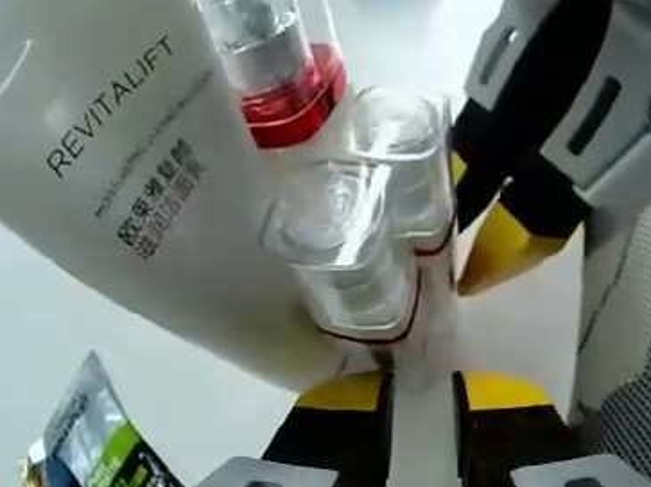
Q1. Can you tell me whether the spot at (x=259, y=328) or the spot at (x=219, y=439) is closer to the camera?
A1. spot at (x=259, y=328)

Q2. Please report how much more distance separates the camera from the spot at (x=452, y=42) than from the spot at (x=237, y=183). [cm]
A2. 23.9

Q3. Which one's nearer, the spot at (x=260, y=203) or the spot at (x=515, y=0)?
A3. spot at (x=260, y=203)

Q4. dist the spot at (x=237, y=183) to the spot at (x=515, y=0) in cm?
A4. 11.9

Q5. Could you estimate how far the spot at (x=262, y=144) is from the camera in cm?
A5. 9.7

